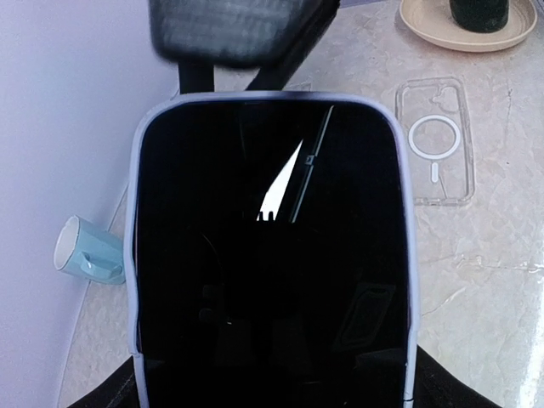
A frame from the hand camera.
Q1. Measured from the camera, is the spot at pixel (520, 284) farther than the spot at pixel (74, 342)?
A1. no

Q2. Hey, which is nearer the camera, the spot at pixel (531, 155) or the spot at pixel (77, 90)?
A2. spot at pixel (531, 155)

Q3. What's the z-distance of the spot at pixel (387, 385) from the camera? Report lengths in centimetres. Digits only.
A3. 6.5

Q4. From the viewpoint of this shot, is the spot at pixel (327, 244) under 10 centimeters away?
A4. yes

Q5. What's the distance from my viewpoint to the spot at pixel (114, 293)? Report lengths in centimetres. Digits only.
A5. 42.4

